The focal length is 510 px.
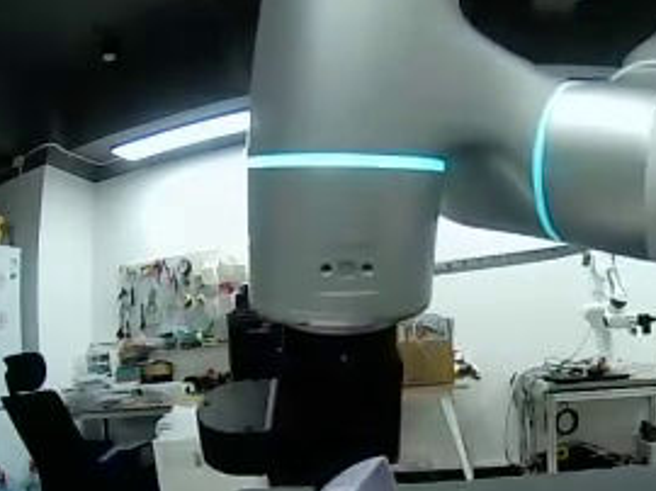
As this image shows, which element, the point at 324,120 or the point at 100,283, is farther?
the point at 100,283

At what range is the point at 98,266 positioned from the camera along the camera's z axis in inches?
153.44

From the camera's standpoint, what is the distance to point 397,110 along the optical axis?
0.213 m

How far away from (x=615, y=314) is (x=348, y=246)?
2.647m

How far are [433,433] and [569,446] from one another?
0.848 meters

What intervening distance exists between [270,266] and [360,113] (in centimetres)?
7.9

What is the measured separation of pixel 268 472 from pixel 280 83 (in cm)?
19.3

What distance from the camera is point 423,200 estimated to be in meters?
0.231

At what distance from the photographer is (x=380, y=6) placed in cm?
20.4

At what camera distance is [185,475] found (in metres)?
2.103

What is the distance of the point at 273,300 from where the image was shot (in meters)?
0.239

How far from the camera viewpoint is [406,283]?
0.770 ft

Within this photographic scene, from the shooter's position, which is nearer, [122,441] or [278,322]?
[278,322]

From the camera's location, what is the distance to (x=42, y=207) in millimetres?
3442

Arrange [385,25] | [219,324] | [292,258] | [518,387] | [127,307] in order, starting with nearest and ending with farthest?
1. [385,25]
2. [292,258]
3. [518,387]
4. [219,324]
5. [127,307]

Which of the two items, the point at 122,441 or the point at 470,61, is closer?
the point at 470,61

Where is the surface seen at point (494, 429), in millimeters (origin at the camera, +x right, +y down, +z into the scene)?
(995, 1096, 2827)

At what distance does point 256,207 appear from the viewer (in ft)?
0.791

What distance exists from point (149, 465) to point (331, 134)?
7.920 ft

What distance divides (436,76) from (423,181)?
4.8 centimetres

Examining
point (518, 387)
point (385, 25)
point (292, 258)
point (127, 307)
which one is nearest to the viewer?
point (385, 25)

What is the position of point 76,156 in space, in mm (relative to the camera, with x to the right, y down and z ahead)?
(-2034, -828, 3770)

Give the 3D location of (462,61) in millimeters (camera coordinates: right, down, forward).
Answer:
(55, -87, 221)
